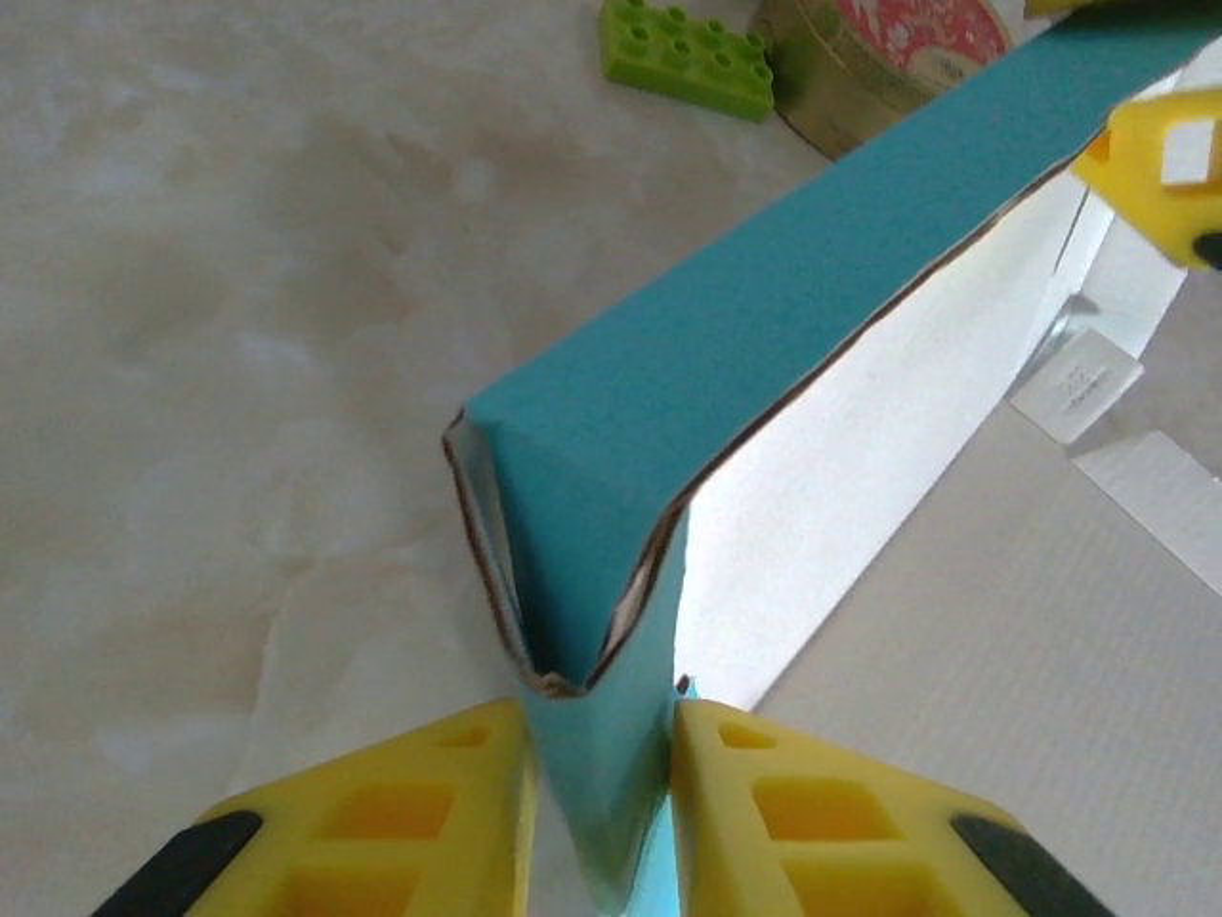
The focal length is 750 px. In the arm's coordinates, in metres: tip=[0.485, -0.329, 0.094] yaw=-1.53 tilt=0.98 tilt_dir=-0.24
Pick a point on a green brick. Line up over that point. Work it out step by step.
Green brick: at (663, 52)
Where the gripper would land: (471, 779)
Error right in the image: about 0.043 m
Error up in the image: about 0.228 m
Image right, in the arm's axes = (cos(yaw), sin(yaw)) = (cos(-1.53), sin(-1.53)) = (0.041, -0.999)
Image up, in the arm's axes = (-sin(yaw), cos(yaw)) = (0.999, 0.041)
Move = error right * image right + error up * image up = 0.043 * (0.041, -0.999) + 0.228 * (0.999, 0.041) = (0.230, -0.034) m
Target = tip + move = (0.485, -0.329) + (0.230, -0.034) = (0.715, -0.363) m
Length of the move = sqrt(0.230^2 + (-0.034)^2) = 0.232 m
Lined up to begin with (within 0.02 m)? 0.232 >= 0.02, so no
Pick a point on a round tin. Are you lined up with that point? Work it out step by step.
Round tin: at (860, 65)
Where the gripper would land: (471, 779)
Error right in the image: about 0.107 m
Error up in the image: about 0.227 m
Image right, in the arm's axes = (cos(yaw), sin(yaw)) = (cos(-1.53), sin(-1.53)) = (0.041, -0.999)
Image up, in the arm's axes = (-sin(yaw), cos(yaw)) = (0.999, 0.041)
Move = error right * image right + error up * image up = 0.107 * (0.041, -0.999) + 0.227 * (0.999, 0.041) = (0.231, -0.098) m
Target = tip + move = (0.485, -0.329) + (0.231, -0.098) = (0.716, -0.427) m
Length of the move = sqrt(0.231^2 + (-0.098)^2) = 0.251 m
Lined up (within 0.02 m)? 0.251 >= 0.02, so no
